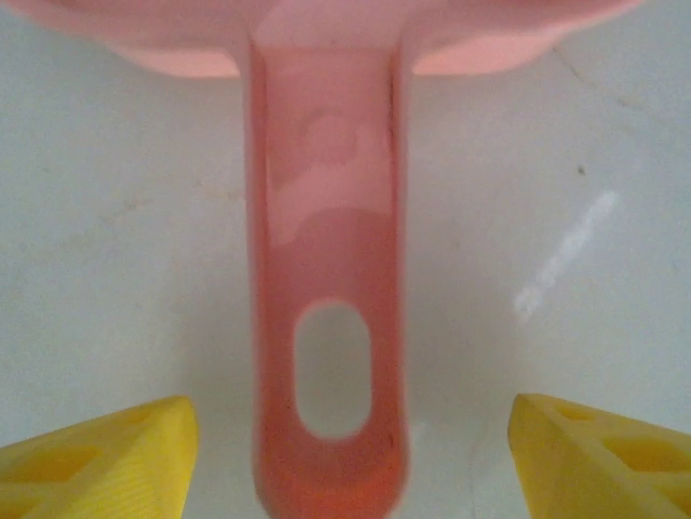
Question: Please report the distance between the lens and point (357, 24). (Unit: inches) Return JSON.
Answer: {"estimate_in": 3.8}

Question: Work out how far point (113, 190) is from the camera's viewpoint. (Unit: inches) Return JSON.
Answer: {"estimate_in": 4.1}

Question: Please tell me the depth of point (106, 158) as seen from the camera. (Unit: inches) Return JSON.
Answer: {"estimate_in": 4.0}

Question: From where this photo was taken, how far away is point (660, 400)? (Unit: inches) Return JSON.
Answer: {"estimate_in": 4.3}

